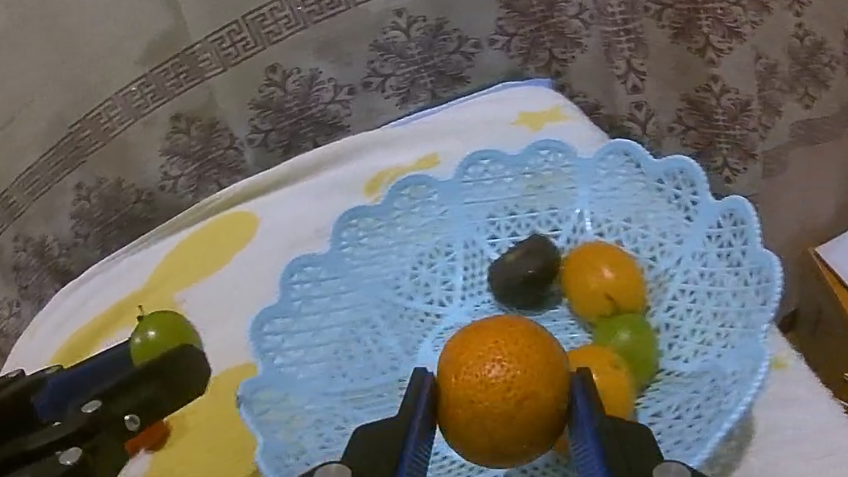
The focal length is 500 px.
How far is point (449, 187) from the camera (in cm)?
27.8
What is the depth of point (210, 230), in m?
0.48
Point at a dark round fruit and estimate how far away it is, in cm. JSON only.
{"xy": [523, 274], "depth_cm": 23.5}
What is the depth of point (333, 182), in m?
0.44
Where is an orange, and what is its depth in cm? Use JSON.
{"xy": [500, 372], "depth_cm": 10.9}
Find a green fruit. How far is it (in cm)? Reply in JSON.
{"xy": [625, 333], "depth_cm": 18.5}
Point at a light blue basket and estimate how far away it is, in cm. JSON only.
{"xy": [366, 310], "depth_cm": 24.9}
